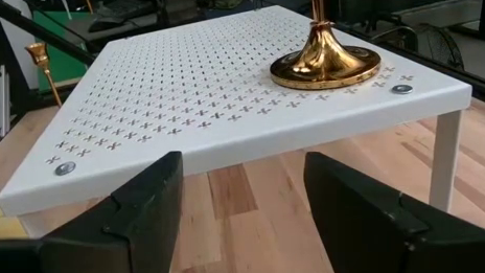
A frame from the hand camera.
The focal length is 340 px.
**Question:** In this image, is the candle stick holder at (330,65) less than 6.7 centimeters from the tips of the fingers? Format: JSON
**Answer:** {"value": false}

